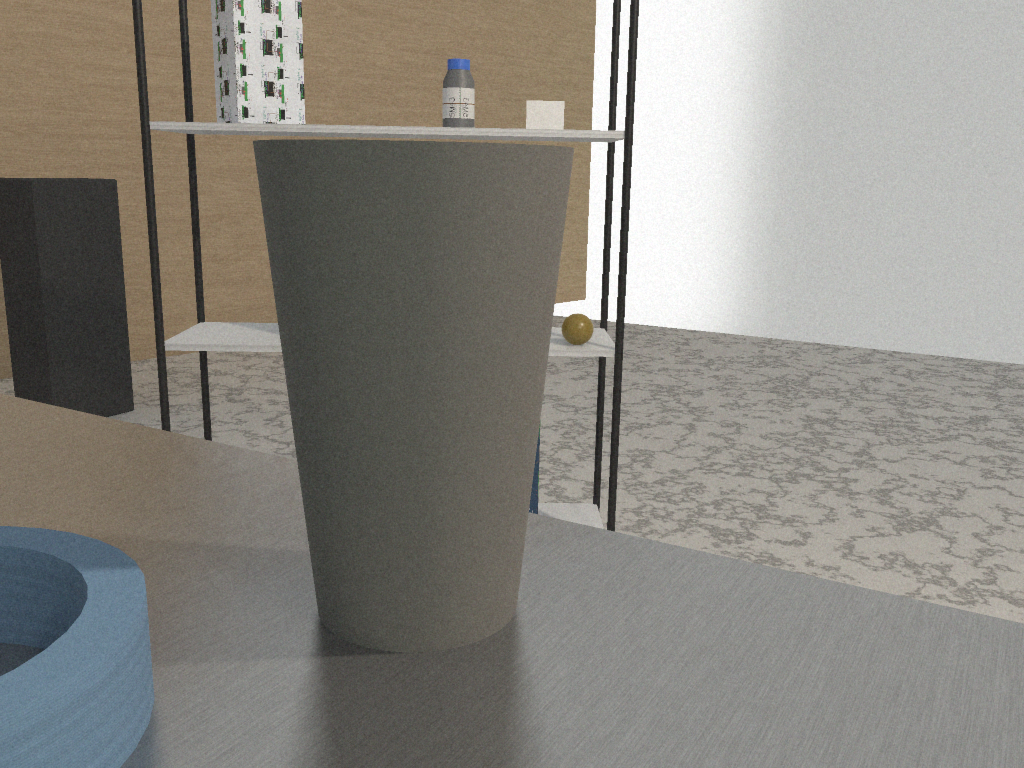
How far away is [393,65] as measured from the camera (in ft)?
14.702

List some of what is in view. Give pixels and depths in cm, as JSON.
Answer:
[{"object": "cup", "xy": [414, 370], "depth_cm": 18.9}]

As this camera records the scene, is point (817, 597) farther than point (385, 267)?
Yes

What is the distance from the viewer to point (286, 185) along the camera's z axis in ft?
0.612

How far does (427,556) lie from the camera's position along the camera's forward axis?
203 mm

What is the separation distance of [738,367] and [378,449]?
3.828 meters

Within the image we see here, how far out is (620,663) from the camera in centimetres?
20.8

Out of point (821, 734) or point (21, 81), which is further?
point (21, 81)

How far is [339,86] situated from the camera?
4.282 metres

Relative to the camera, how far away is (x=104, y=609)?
0.177 metres

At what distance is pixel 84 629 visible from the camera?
0.170 metres

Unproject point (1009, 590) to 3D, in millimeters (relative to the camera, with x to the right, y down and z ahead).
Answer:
(987, 410, 1834)

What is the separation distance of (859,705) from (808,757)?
2.4 centimetres

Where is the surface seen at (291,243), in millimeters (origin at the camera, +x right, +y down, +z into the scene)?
(-45, -29, 190)

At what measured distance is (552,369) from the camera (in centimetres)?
378.6

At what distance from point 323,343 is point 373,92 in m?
4.496

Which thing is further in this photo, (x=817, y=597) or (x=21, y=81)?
(x=21, y=81)
